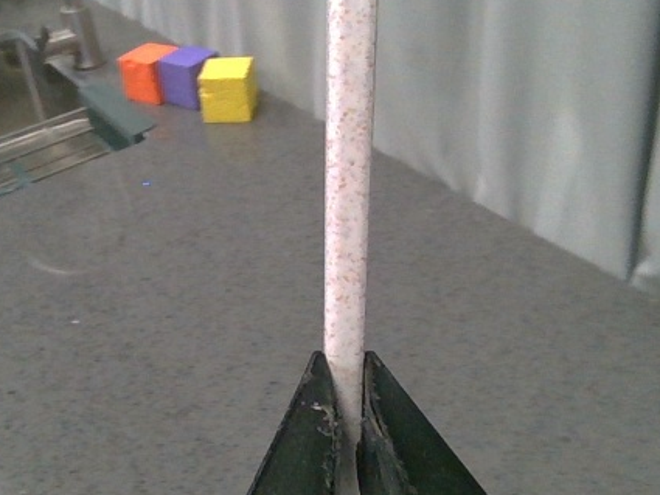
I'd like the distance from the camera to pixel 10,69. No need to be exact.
41 inches

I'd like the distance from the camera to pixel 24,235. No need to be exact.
24 inches

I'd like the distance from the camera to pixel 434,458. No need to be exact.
3 inches

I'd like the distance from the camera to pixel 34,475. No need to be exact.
15 inches

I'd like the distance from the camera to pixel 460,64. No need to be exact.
22 inches

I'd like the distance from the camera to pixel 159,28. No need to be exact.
42 inches

